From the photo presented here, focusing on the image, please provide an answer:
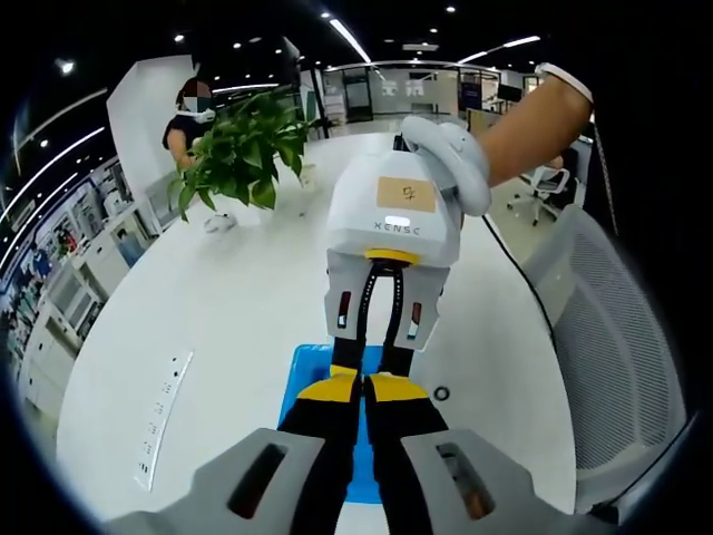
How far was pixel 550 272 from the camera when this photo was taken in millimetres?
313

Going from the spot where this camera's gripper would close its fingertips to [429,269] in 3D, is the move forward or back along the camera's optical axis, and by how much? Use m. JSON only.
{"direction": "forward", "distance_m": 0.041}

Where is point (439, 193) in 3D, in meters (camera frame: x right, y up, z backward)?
(0.036, 0.034, -0.100)

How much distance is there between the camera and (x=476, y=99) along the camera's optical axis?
13.271 ft

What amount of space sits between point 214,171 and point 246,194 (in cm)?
10.2

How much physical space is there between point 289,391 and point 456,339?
0.22 m

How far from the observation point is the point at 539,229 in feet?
5.36

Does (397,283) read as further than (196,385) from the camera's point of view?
No

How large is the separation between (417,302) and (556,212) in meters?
2.44

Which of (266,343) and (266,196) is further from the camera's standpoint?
(266,196)

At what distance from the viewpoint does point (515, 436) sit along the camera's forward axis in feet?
0.57

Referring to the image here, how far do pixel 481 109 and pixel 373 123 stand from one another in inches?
108.26

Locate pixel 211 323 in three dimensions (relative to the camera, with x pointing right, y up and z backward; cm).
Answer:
(-27.3, -10.2, -35.5)

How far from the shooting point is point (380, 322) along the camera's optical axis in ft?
1.09

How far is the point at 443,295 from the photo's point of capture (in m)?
0.35

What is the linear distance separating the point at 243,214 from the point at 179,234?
0.30 m

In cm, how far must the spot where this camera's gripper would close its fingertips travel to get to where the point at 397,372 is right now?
5.3

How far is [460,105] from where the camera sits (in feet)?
14.13

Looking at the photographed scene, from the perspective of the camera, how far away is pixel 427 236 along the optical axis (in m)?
0.10

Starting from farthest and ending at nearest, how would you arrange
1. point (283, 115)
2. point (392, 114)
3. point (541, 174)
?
point (392, 114)
point (541, 174)
point (283, 115)

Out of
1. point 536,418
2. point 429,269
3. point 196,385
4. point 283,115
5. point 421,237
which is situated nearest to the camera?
point 421,237

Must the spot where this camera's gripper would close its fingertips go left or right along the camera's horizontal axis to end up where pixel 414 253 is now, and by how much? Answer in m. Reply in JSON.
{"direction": "right", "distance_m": 0.020}

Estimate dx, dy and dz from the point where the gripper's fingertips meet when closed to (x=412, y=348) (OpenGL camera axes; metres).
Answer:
(0.034, 0.000, -0.047)

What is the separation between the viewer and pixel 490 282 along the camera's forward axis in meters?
0.36

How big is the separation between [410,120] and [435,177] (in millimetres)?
36

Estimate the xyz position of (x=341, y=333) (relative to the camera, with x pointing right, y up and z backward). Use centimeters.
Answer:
(-1.5, -4.8, -16.7)

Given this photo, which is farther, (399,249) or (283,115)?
(283,115)
